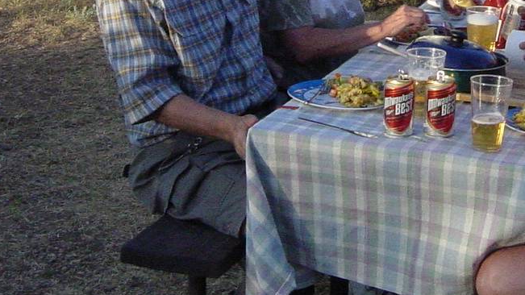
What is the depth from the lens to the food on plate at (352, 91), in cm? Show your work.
Opposite edges: (328, 90), (382, 93)
Physical span parallel to the image plane ≈ 12.6 cm
Span in the image = √((382 - 328)² + (93 - 90)²) = 54 px
Focal length ≈ 1250 px
Depth = focal length × physical span / span in the image = 1250 × 12.6 / 54 = 291.7 cm
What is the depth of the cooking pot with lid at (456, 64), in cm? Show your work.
Opposite edges: (381, 45), (505, 72)
Physical span parallel to the image plane ≈ 31.2 cm
Span in the image = √((505 - 381)² + (72 - 45)²) = 127 px
Depth = focal length × physical span / span in the image = 1250 × 31.2 / 127 = 307.1 cm
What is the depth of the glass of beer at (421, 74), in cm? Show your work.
Opposite edges: (430, 45), (415, 121)
Physical span parallel to the image plane ≈ 18.5 cm
Span in the image = √((430 - 415)² + (121 - 45)²) = 77 px
Depth = focal length × physical span / span in the image = 1250 × 18.5 / 77 = 300.3 cm
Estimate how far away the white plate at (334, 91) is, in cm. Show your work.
Opposite edges: (286, 91), (382, 91)
Physical span parallel to the image plane ≈ 22.7 cm
Span in the image = 382 - 286 = 96 px
Depth = focal length × physical span / span in the image = 1250 × 22.7 / 96 = 295.6 cm
